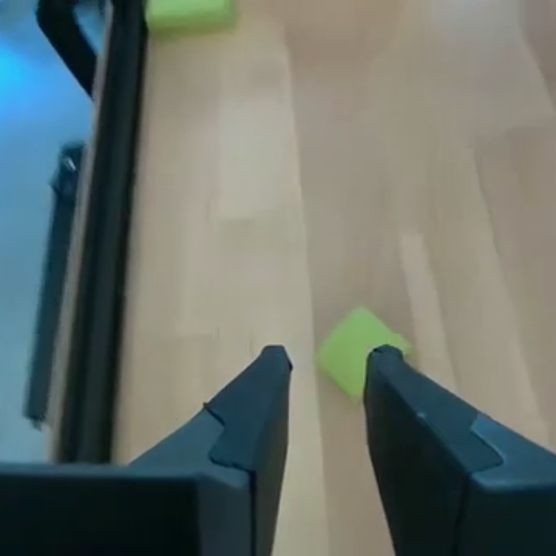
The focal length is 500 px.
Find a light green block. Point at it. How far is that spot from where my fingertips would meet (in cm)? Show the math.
Where the fingertips would meet: at (327, 369), depth: about 11.0 cm
Light green block: at (360, 332), depth: about 23.9 cm
Forward = object depth - fingertip depth = 23.9 - 11.0 = 12.9 cm
Right of the fingertips: about 2.8 cm
Down from the fingertips: about 0.5 cm
Straight-line distance = sqrt(forward^2 + right^2 + down^2) = sqrt(12.9^2 + 2.8^2 + 0.5^2) = 13.2 cm
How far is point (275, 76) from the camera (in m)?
0.330
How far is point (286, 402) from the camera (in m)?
0.087
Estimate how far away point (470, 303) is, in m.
0.238
